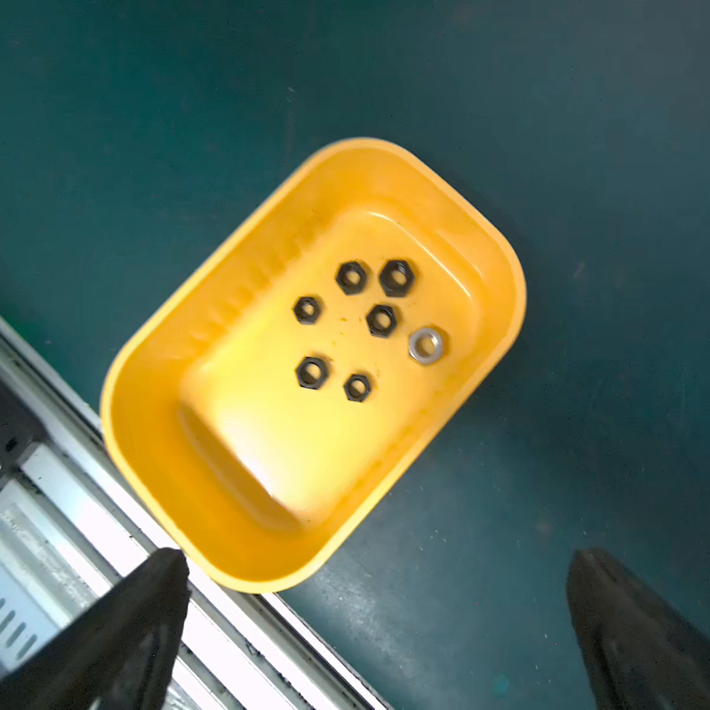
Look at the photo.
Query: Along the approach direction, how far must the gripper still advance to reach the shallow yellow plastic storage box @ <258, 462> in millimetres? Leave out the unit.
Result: 161
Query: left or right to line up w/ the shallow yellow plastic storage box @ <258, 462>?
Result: left
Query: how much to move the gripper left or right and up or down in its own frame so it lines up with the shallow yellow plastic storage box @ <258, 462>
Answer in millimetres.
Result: 79 left, 110 down
